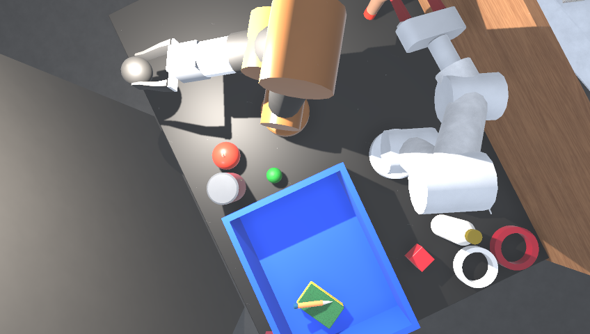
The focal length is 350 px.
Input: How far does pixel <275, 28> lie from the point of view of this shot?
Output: approx. 40.3 cm
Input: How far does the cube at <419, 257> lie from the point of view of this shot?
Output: approx. 85.5 cm
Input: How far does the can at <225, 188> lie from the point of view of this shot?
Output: approx. 80.4 cm
